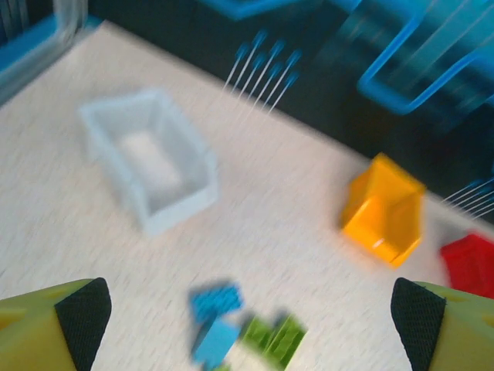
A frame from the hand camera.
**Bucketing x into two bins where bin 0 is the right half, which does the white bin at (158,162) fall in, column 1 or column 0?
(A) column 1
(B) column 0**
(A)

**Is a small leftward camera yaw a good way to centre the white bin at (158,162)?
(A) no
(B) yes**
(B)

